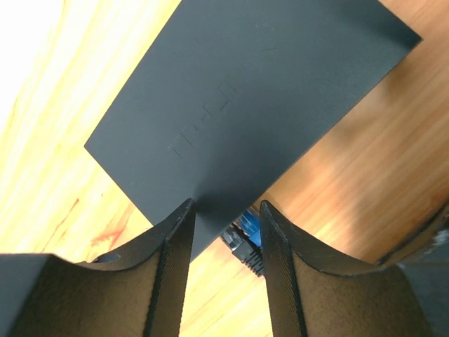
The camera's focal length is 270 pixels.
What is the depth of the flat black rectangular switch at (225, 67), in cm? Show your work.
Physical span ~ 9.7 cm
Edges: (174, 13), (305, 150)
Apparent span = sqrt((305 - 174)**2 + (150 - 13)**2) = 190 px
Distance from the camera = focal length * physical span / apparent span = 270 * 9.7 / 190 = 13.8 cm
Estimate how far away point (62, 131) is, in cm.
20.8
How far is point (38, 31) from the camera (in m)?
0.202
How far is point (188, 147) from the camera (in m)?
0.148
